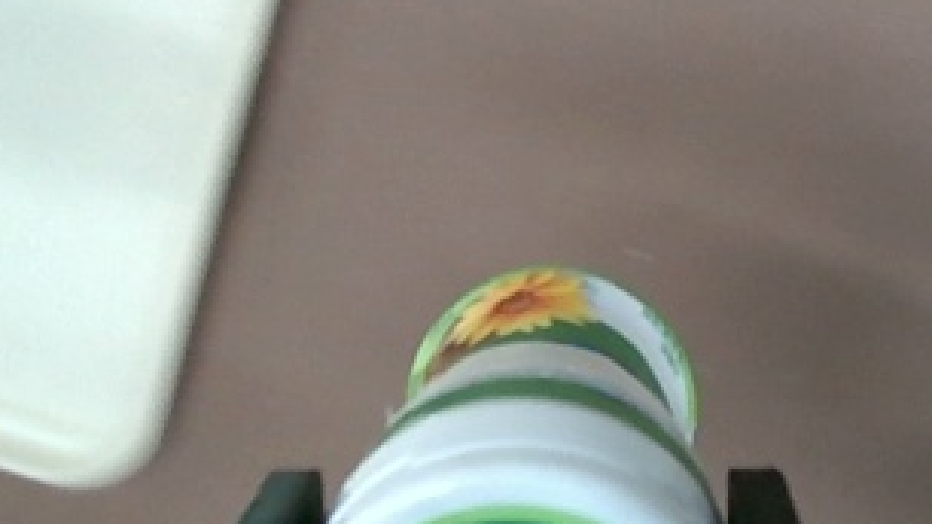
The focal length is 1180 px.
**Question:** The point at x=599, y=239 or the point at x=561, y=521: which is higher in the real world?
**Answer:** The point at x=561, y=521.

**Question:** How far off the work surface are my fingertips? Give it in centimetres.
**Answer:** 23.4 centimetres.

